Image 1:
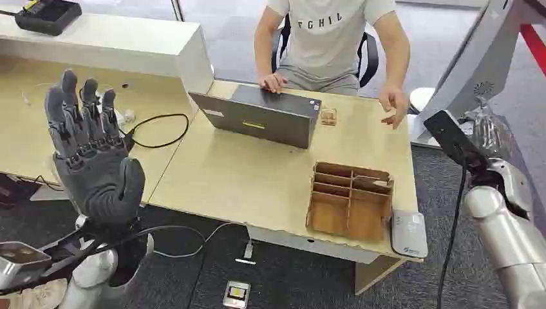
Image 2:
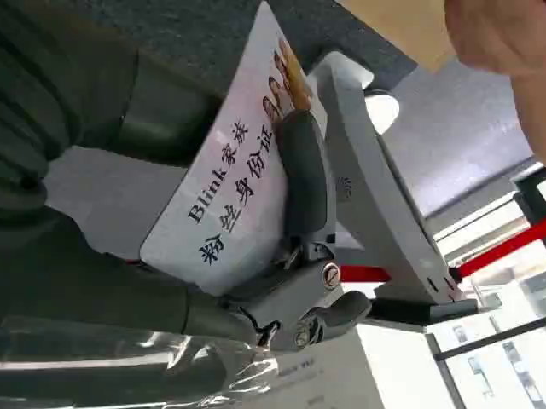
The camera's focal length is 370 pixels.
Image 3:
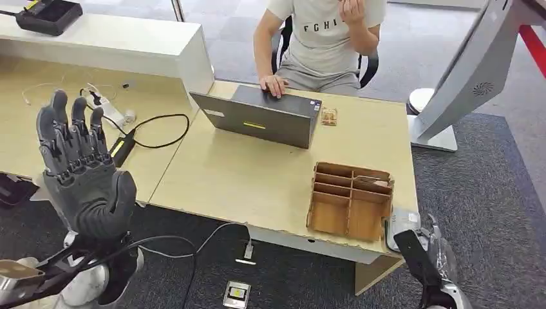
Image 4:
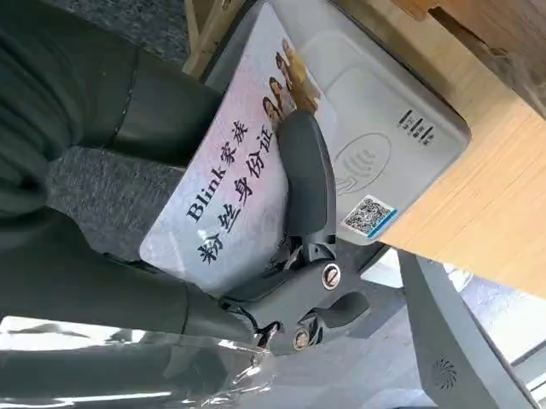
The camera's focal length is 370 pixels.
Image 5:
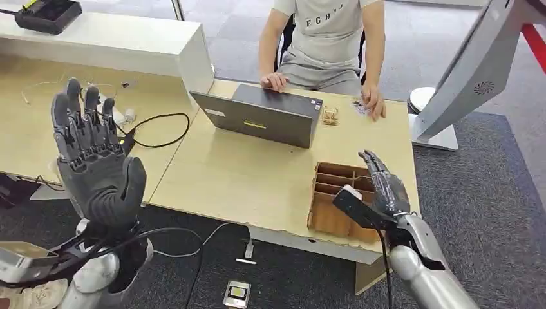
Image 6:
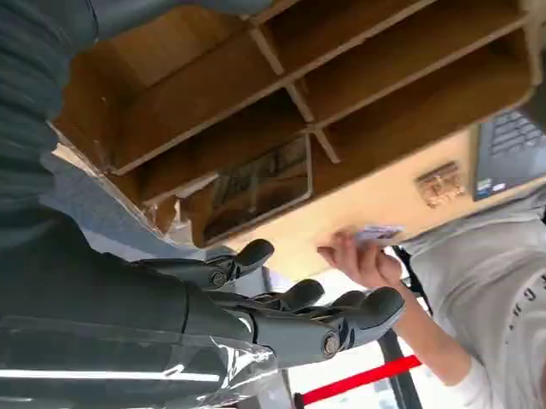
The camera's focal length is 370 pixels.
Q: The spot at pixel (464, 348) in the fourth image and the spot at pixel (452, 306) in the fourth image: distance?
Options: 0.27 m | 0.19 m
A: 0.19 m
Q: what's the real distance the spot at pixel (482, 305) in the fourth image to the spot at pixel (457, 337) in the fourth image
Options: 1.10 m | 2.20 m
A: 1.10 m
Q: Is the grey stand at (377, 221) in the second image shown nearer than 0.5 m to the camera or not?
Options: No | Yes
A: No
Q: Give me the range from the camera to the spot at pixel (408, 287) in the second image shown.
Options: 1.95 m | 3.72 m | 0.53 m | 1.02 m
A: 1.02 m
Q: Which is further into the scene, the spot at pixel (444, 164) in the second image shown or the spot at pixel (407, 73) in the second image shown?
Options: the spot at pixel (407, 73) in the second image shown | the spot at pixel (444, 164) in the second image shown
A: the spot at pixel (444, 164) in the second image shown
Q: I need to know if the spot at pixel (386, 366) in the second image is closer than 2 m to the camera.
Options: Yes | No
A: No
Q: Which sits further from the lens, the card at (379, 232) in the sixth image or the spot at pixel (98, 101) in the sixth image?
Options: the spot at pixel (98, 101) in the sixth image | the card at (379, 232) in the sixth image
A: the card at (379, 232) in the sixth image
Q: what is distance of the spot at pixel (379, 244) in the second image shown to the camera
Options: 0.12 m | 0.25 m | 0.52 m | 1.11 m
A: 1.11 m
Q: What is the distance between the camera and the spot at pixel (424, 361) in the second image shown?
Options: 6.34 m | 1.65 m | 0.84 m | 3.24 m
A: 3.24 m
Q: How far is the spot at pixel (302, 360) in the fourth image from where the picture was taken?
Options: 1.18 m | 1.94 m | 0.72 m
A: 1.94 m
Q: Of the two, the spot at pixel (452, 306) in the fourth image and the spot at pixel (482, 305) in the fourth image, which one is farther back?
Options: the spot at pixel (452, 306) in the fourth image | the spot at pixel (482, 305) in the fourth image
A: the spot at pixel (482, 305) in the fourth image
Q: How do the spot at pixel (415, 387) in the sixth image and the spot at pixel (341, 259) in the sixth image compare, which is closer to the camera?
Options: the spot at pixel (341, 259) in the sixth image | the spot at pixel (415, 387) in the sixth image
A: the spot at pixel (341, 259) in the sixth image
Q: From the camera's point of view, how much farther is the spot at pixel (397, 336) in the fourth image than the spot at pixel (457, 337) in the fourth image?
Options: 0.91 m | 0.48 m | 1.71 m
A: 0.91 m
